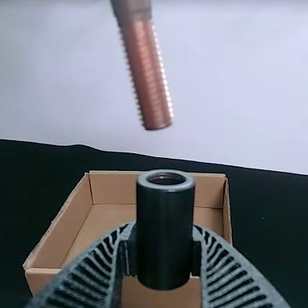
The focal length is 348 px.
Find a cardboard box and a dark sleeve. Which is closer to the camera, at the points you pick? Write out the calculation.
Cardboard box: pixel (111, 190), depth: about 38.6 cm
Dark sleeve: pixel (164, 227), depth: about 11.2 cm
Comparison: 11.2 < 38.6
Closer: dark sleeve
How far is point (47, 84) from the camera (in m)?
0.471
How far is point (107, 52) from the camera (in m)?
0.431
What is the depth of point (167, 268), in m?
0.117
